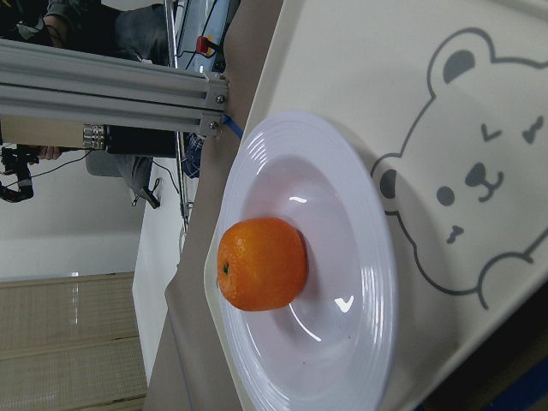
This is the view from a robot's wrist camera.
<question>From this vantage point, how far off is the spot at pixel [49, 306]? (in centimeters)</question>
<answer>199.9 cm from the camera.</answer>
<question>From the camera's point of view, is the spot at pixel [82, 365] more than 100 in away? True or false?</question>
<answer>False</answer>
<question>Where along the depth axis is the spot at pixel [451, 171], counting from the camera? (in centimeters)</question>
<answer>Close to 19.2 cm.</answer>
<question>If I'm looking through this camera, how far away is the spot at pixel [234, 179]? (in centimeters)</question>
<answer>Maybe 33.9 cm.</answer>
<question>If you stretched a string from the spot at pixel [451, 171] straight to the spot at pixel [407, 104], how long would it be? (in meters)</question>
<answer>I'd say 0.048 m.</answer>
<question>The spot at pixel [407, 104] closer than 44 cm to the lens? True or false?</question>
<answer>True</answer>
